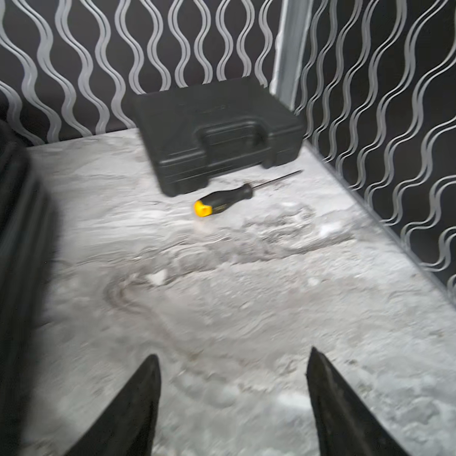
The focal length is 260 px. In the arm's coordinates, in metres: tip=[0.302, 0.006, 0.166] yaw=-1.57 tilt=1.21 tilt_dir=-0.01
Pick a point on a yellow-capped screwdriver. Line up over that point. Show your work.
Yellow-capped screwdriver: pixel (224, 197)
Going straight down, the gripper lands at: (235, 430)
Offset right in the picture ~ -0.022 m
Offset up in the picture ~ 0.233 m
Picture right, in the arm's axes = (cos(yaw), sin(yaw)) = (cos(-1.57), sin(-1.57)) = (0.001, -1.000)
Picture up, in the arm's axes = (-sin(yaw), cos(yaw)) = (1.000, 0.001)
Move = offset right * picture right + offset up * picture up = -0.022 * (0.001, -1.000) + 0.233 * (1.000, 0.001) = (0.233, 0.022) m
Target = tip + move = (0.302, 0.006) + (0.233, 0.022) = (0.535, 0.028) m
Distance to move = sqrt(0.233**2 + 0.022**2) = 0.234 m
Already lined up (within 0.02 m)? 0.234 >= 0.02, so no
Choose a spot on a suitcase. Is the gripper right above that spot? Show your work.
Suitcase: pixel (224, 125)
Going straight down, the gripper lands at: (235, 430)
Offset right in the picture ~ -0.026 m
Offset up in the picture ~ 0.336 m
Picture right, in the arm's axes = (cos(yaw), sin(yaw)) = (cos(-1.57), sin(-1.57)) = (0.001, -1.000)
Picture up, in the arm's axes = (-sin(yaw), cos(yaw)) = (1.000, 0.001)
Move = offset right * picture right + offset up * picture up = -0.026 * (0.001, -1.000) + 0.336 * (1.000, 0.001) = (0.336, 0.026) m
Target = tip + move = (0.302, 0.006) + (0.336, 0.026) = (0.638, 0.032) m
Distance to move = sqrt(0.336**2 + 0.026**2) = 0.337 m
Lined up (within 0.02 m)? 0.337 >= 0.02, so no
